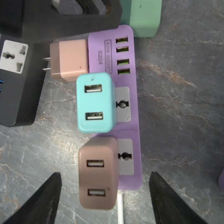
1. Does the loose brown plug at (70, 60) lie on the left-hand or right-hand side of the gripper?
Left
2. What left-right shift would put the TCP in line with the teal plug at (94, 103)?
Left: 0.6 centimetres
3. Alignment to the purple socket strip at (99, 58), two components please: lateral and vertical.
Left: 0.4 centimetres, up: 7.1 centimetres
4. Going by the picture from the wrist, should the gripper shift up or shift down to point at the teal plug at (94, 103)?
Up
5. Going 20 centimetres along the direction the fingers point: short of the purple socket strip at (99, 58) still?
Nope
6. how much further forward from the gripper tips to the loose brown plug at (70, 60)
Approx. 9.0 centimetres
